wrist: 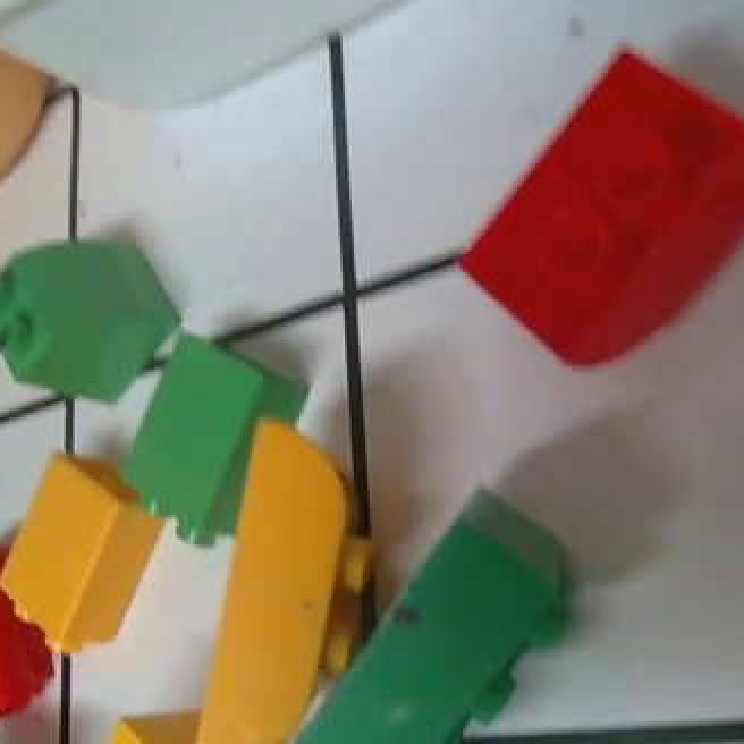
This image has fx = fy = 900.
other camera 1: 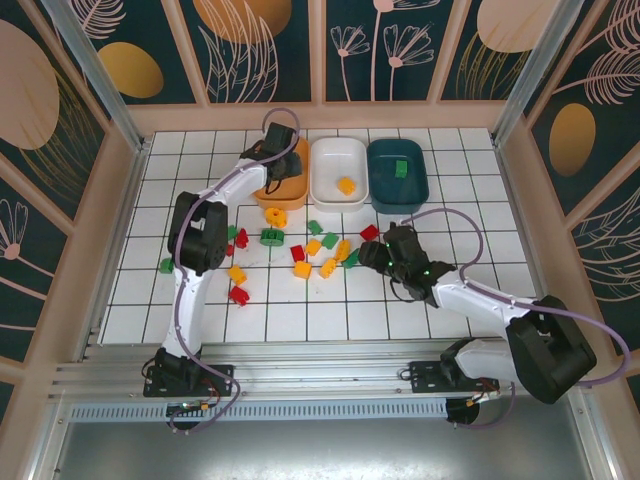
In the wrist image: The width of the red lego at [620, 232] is 47 millimeters.
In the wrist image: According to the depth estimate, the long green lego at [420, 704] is 144 millimeters from the camera.
